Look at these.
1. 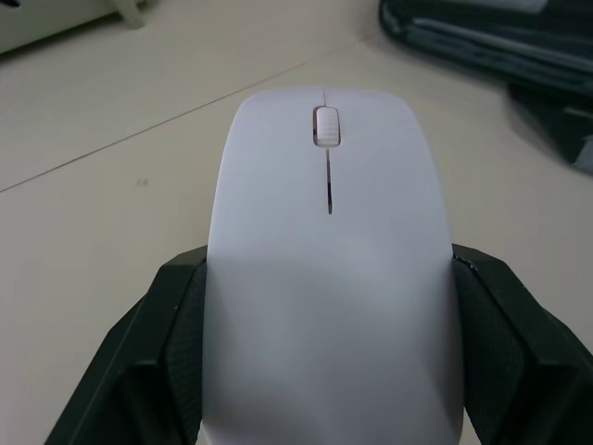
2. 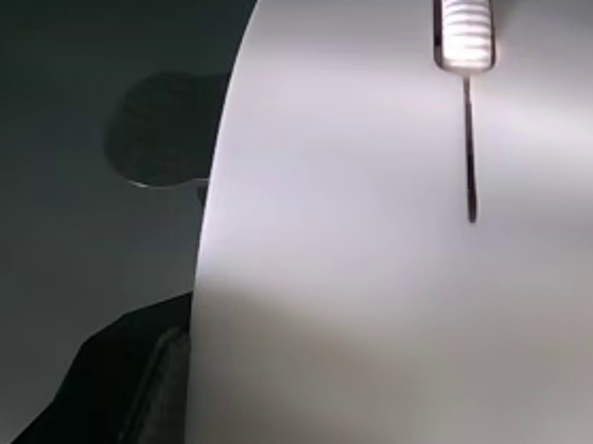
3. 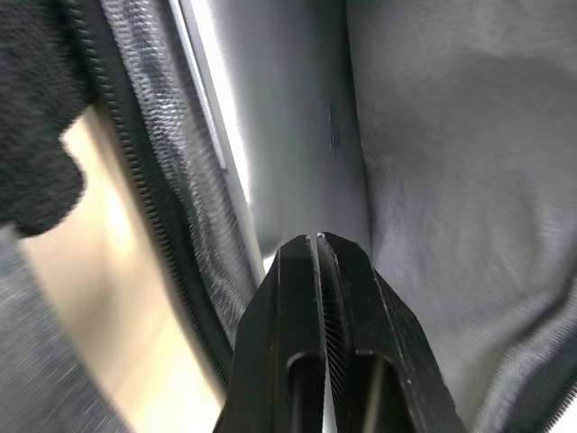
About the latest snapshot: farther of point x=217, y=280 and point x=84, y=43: Point x=217, y=280.
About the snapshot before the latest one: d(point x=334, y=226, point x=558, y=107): 1 inch.
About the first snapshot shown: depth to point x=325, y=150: 4 inches.
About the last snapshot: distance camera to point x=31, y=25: 3 inches.
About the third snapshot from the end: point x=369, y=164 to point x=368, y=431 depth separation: 1 inch.
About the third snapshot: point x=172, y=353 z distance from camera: 4 inches.
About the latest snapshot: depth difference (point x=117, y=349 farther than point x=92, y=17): 1 inch.
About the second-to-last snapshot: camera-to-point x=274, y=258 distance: 3 inches.
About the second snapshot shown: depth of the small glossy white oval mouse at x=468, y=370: 3 inches.
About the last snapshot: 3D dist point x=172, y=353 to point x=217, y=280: 1 inch.
